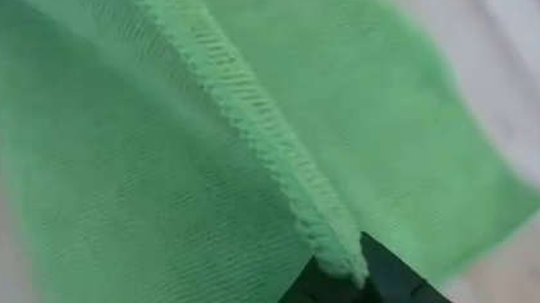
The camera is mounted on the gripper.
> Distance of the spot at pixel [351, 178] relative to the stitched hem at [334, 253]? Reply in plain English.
Approximately 125 millimeters.
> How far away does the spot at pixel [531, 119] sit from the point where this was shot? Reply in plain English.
It's roughly 259 millimeters from the lens.
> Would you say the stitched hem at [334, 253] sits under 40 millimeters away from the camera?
no
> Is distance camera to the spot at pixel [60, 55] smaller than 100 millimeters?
no
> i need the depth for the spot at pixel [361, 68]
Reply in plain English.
About 243 millimeters from the camera.
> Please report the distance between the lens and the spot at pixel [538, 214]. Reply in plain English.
226 millimeters from the camera.
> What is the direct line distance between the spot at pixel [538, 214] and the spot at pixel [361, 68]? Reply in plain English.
About 132 millimeters apart.
